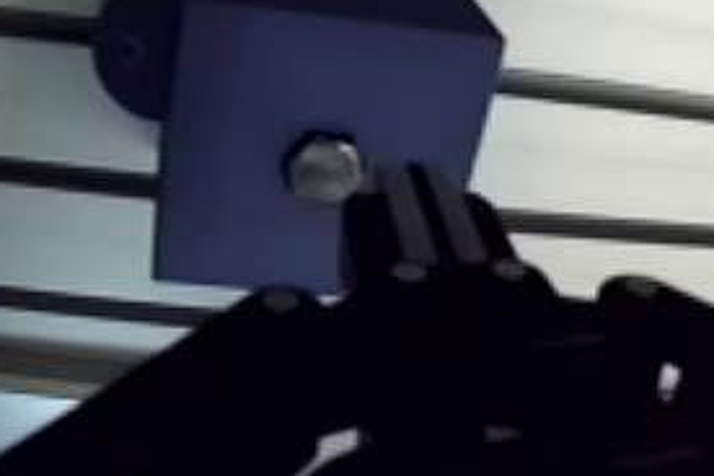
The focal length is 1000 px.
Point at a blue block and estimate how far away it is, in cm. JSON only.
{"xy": [337, 37], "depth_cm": 22.2}
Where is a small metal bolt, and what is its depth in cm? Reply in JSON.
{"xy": [324, 166], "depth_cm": 23.3}
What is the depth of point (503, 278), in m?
0.136
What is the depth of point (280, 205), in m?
0.239
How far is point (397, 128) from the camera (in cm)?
23.2
